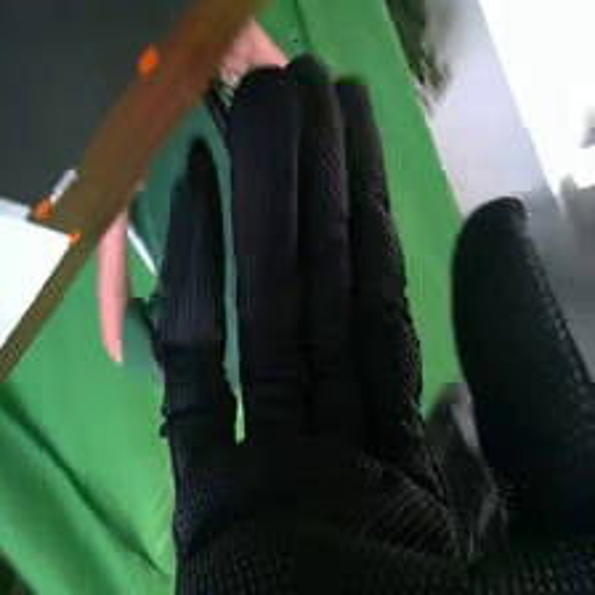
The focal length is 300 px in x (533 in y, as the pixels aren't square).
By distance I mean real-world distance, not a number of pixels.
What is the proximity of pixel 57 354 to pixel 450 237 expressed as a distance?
5.534ft

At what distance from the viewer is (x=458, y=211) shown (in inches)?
61.17

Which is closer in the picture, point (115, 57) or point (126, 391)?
point (115, 57)

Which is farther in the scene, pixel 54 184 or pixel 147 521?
pixel 147 521

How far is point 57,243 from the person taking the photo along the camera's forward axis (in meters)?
0.322

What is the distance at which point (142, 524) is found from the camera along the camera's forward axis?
1083 mm

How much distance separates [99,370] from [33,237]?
86.6cm

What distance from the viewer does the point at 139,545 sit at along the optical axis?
42.50 inches

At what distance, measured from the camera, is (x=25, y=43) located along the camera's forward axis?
0.582ft

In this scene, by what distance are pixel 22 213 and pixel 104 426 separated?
3.078 ft

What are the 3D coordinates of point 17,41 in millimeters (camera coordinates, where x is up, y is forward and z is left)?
(83, 173, 164)

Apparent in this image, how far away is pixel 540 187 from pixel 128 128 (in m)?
4.022

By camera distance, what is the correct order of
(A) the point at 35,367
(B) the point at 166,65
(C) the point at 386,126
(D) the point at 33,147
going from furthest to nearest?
(C) the point at 386,126 → (A) the point at 35,367 → (B) the point at 166,65 → (D) the point at 33,147

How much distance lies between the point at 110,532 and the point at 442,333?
4.897 ft

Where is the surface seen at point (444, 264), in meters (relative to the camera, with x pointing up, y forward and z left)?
(0.089, 1.518, -0.734)

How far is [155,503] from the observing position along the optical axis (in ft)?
3.607

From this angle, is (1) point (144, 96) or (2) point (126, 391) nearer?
(1) point (144, 96)

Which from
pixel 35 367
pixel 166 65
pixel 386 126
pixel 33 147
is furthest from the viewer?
pixel 386 126

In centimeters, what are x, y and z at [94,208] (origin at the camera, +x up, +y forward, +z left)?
(5.8, 35.1, 24.3)

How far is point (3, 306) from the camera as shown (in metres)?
0.305

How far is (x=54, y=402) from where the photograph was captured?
38.60 inches

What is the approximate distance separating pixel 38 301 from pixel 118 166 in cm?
13.9

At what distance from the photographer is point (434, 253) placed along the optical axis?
1497mm
